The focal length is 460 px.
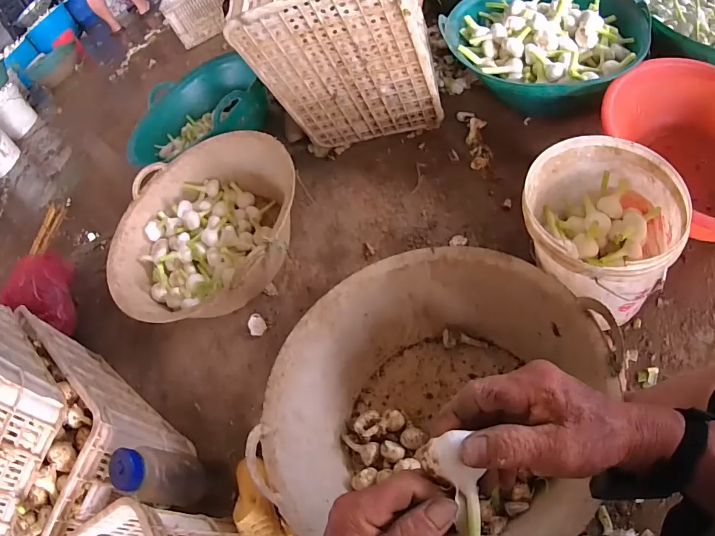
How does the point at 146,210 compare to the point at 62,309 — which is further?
the point at 146,210

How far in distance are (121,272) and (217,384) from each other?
0.39 m

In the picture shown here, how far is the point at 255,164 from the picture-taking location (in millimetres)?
1132

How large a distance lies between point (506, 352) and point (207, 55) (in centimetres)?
208.4

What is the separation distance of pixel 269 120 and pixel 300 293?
2.292ft

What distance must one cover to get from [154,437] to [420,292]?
22.72 inches

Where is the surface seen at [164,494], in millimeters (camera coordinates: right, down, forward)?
(-336, 388, 664)

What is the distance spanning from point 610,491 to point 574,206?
2.025 feet

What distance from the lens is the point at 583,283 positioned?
2.059 ft

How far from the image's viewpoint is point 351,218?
1063mm

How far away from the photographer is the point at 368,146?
1175mm

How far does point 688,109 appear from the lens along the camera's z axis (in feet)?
2.67

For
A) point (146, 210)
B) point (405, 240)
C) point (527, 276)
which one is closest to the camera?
point (527, 276)

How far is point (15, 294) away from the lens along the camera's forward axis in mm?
942

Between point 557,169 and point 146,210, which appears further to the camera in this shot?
point 146,210

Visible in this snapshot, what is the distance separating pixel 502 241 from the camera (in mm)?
906

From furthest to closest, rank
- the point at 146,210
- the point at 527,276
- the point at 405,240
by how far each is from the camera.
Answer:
the point at 146,210 > the point at 405,240 > the point at 527,276

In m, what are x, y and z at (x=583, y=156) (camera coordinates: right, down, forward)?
(0.385, -0.193, 0.694)

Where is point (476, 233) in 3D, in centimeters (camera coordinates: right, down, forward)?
(24.9, -7.3, 93.2)

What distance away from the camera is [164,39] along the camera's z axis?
8.204 ft

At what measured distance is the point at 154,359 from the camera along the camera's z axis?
104.3cm

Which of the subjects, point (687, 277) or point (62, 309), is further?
point (62, 309)

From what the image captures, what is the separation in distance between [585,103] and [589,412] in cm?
96.4
